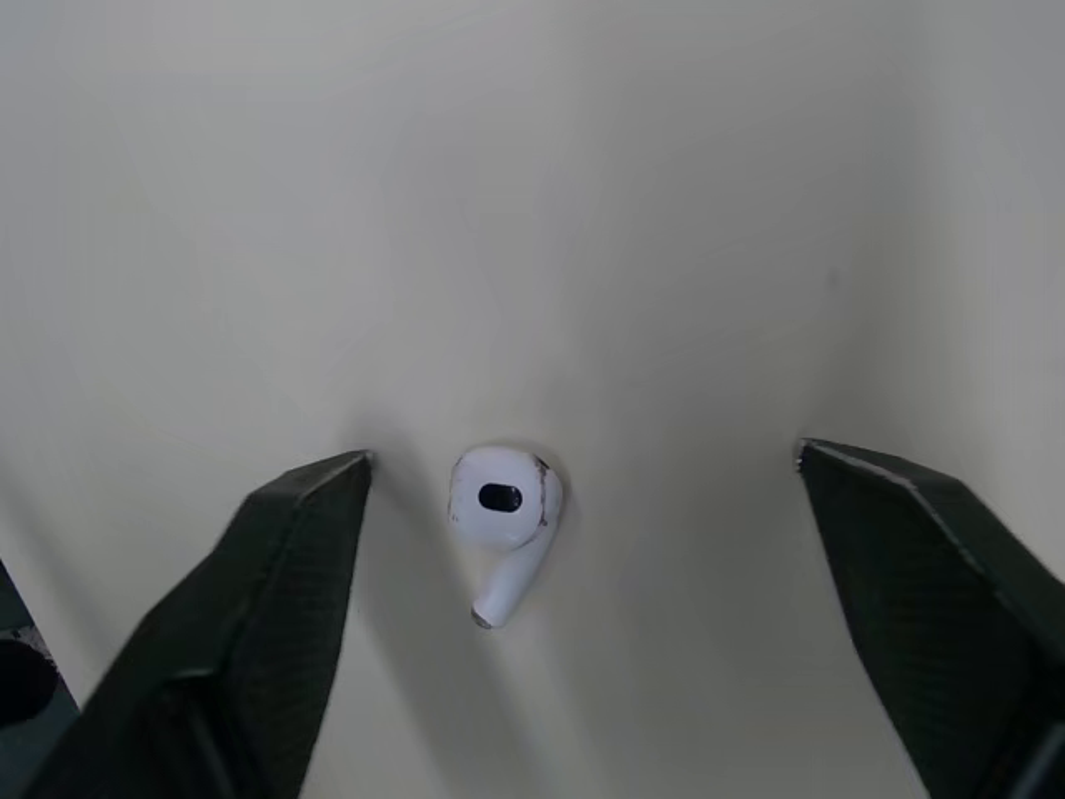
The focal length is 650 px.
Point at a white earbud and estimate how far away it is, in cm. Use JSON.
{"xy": [505, 508], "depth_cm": 9.7}
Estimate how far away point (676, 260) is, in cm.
8.9
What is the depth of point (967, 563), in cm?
6.4
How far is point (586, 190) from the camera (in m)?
0.088
